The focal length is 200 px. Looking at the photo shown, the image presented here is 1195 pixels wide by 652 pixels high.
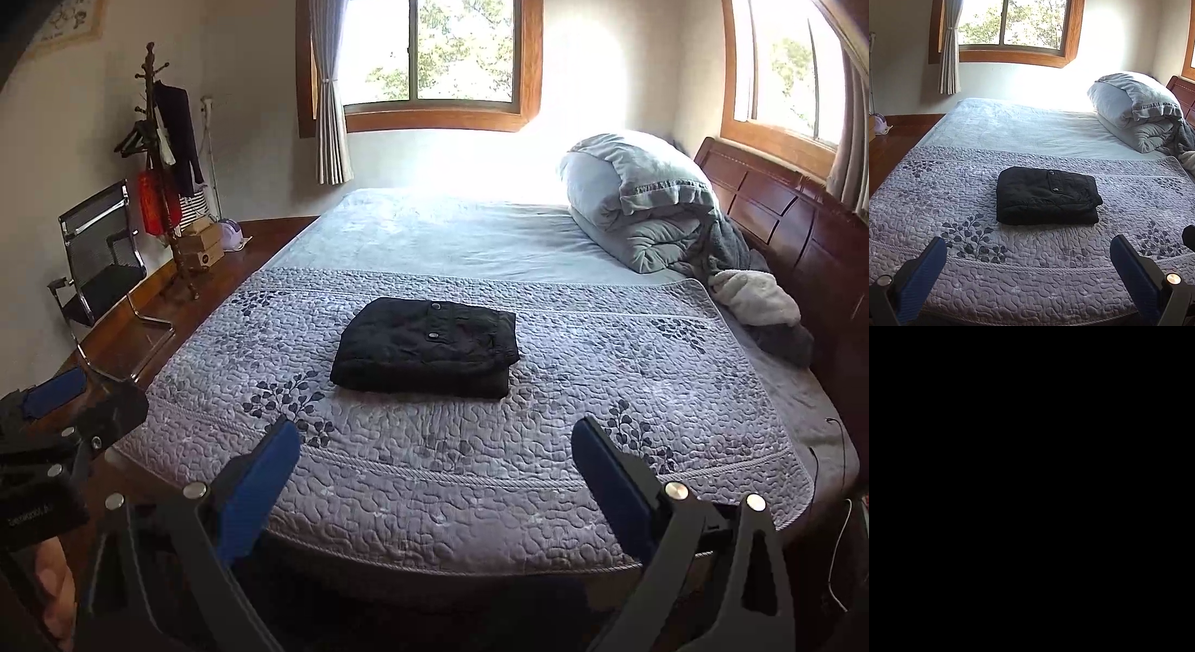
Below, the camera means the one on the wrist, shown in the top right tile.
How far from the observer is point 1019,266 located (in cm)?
45.8

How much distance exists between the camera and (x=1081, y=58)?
2.058 meters

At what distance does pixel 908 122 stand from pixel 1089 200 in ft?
8.234

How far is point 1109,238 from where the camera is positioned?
1.859 ft

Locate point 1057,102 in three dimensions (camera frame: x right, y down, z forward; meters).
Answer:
(0.298, -0.705, 2.282)

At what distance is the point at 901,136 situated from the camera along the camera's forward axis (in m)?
2.083

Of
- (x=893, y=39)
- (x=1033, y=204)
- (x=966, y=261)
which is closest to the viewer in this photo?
(x=966, y=261)

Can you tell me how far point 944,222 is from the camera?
53.1 centimetres

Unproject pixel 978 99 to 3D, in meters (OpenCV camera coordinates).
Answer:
(-0.461, -0.557, 1.670)

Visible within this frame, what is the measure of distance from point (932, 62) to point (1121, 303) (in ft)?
8.448

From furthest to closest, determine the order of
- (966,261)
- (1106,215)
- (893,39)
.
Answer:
(893,39) → (1106,215) → (966,261)

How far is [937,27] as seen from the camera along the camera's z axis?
5.685ft

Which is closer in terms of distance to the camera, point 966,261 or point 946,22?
point 966,261

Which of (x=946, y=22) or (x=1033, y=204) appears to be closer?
(x=1033, y=204)

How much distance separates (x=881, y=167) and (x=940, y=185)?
1382 mm

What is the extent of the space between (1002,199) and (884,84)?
252.3 cm

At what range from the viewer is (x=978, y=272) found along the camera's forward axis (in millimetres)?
425

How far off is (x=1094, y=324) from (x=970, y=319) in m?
0.290

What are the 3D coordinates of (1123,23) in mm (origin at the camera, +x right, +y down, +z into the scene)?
(1084, -1684, 1814)

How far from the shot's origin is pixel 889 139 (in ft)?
6.523

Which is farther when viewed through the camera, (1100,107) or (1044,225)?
(1100,107)

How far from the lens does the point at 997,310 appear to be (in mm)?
348

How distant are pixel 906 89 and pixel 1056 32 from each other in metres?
1.909
